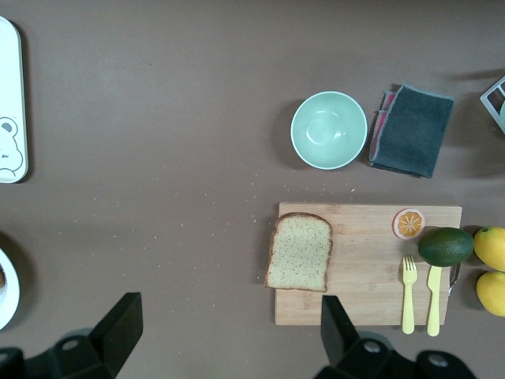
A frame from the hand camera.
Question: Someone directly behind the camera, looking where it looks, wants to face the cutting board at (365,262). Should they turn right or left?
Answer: Right.

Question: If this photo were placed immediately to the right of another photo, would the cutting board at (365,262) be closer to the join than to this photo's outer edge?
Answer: No.

